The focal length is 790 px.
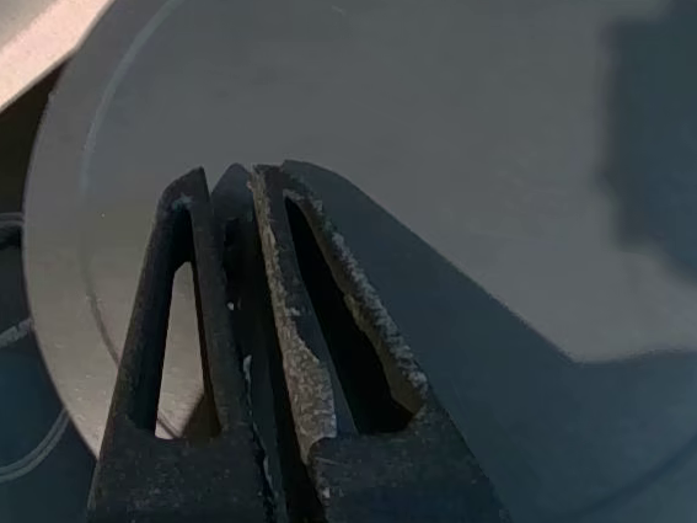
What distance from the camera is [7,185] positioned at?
0.54 m

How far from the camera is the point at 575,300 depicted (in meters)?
0.14

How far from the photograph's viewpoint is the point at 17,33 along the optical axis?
1.803ft

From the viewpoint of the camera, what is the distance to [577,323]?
13.5cm
